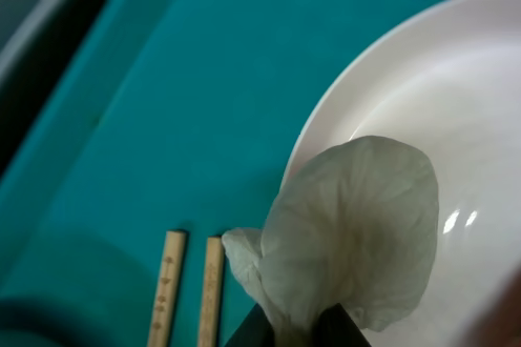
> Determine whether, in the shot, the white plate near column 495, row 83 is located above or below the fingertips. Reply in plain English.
In the shot, the white plate near column 495, row 83 is above the fingertips.
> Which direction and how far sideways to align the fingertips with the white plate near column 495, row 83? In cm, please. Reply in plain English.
Estimate: 7.3 cm to the right.
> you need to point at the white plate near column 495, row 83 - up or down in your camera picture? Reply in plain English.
Up.
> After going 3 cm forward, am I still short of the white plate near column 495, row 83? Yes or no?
Yes
